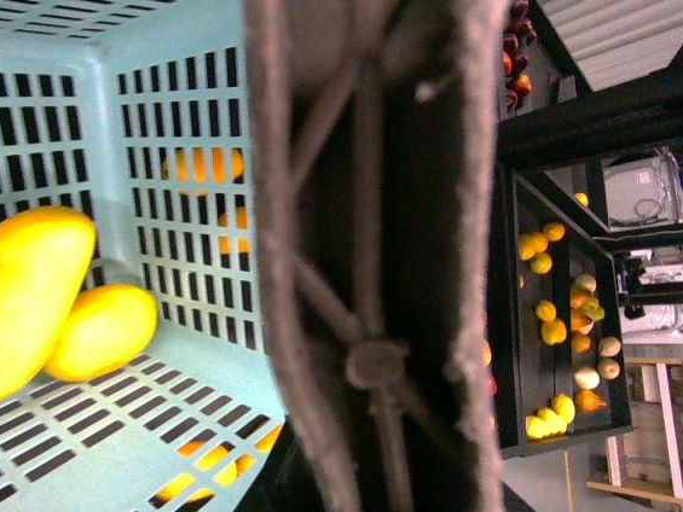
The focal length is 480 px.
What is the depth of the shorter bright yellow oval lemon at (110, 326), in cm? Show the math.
Actual size ≈ 6.1 cm
Endpoints: (85, 380), (130, 285)
Size in the image = √((130 − 85)² + (380 − 285)²) = 105 px
Depth = focal length × actual size / size in the image = 480 × 6.1 / 105 = 27.9 cm
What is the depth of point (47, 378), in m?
0.291
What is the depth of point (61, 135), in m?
0.294
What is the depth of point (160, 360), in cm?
31.2
